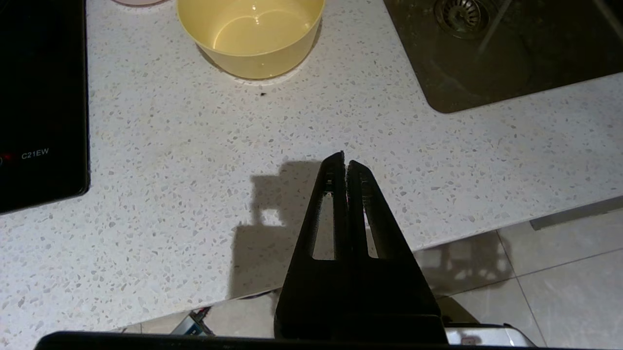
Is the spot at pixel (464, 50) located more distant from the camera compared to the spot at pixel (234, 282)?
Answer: Yes.
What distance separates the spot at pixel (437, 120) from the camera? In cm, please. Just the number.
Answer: 26.3
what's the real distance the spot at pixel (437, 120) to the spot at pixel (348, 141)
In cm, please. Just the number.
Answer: 7.6
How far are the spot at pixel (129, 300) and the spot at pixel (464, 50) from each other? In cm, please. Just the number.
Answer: 34.2
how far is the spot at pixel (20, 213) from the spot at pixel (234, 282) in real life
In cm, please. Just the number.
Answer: 18.4
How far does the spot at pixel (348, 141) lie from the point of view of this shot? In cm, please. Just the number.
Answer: 26.0
